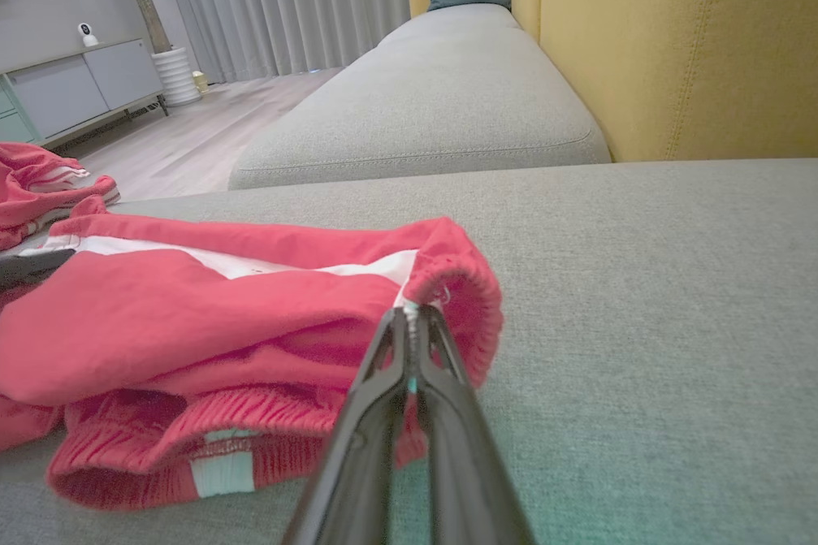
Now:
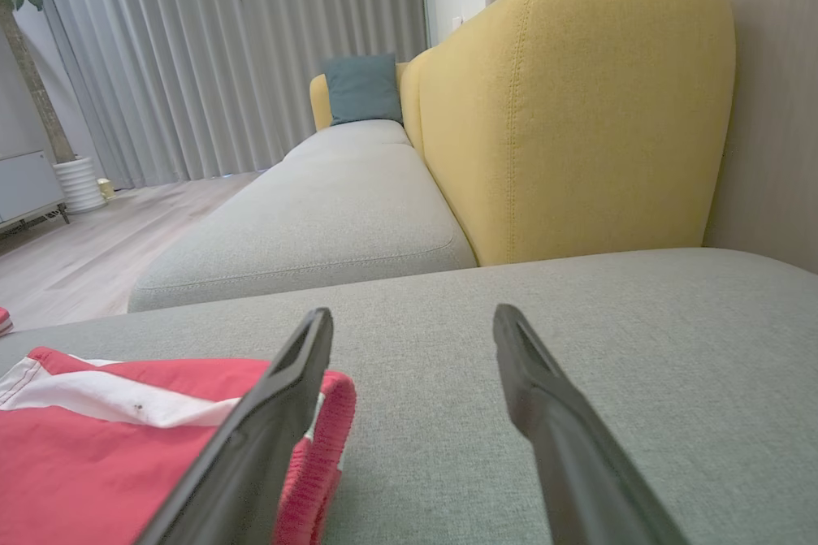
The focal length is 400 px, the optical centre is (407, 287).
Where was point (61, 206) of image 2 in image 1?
[160, 98]
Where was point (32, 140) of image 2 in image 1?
[131, 28]
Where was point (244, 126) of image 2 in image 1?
[333, 14]
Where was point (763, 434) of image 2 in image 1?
out of view
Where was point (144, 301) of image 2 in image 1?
[244, 183]
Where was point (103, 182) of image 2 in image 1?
[197, 75]
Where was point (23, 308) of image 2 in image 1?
[130, 192]
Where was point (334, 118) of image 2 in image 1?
[432, 2]
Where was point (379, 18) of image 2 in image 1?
out of view
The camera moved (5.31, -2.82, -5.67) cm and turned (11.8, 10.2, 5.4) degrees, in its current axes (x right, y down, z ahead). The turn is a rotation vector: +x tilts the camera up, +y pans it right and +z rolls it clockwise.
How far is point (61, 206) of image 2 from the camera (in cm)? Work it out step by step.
Match in image 1: (160, 98)
Lens distortion: too large to triangulate
Depth by eye ≈ 264.5 cm
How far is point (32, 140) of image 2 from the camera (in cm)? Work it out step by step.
Match in image 1: (131, 28)
Lens distortion: too large to triangulate
Depth by eye ≈ 276.5 cm
